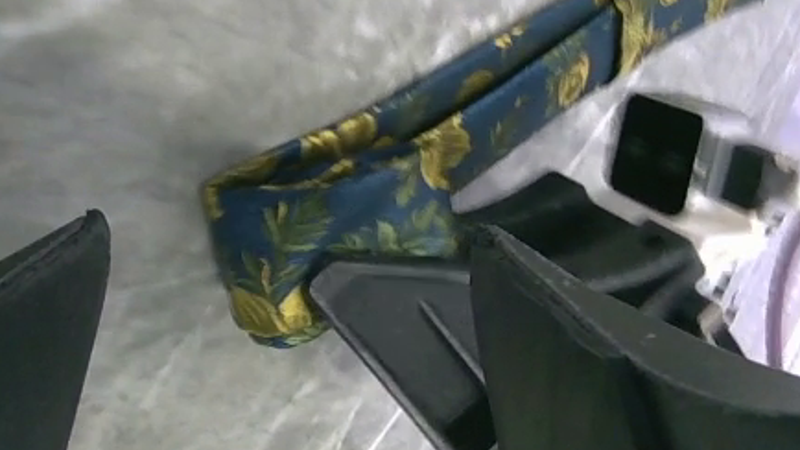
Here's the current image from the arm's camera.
Measured against the claw, the fabric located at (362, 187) lies right.
Along the tool axis, the fabric sits beyond the tool tip by 3 centimetres.
